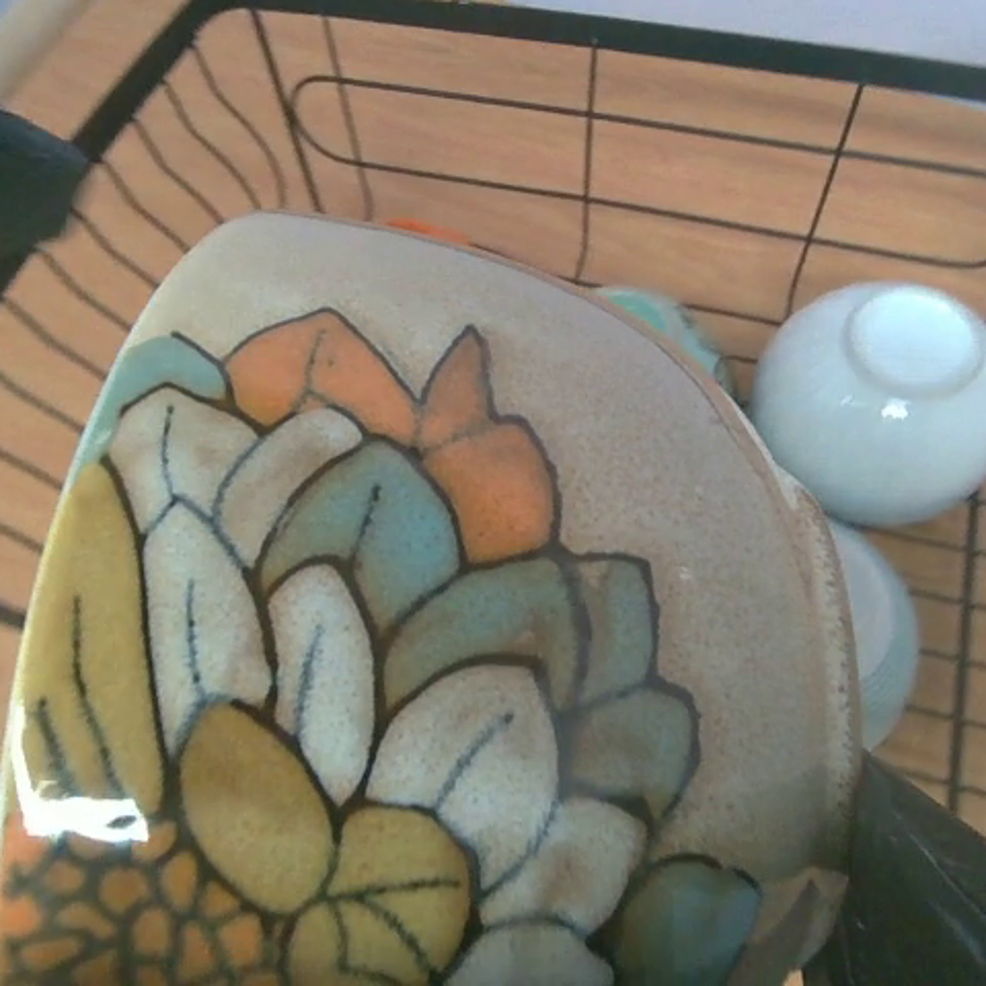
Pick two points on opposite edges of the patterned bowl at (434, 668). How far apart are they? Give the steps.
Actual size ≈ 7.1 cm
Edge pixels: (33, 598), (844, 601)
Size in the image = sqrt((844 - 33)^2 + (601 - 598)^2) = 811 px
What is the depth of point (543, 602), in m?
0.065
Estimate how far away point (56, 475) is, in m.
0.446
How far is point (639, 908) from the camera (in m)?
0.063
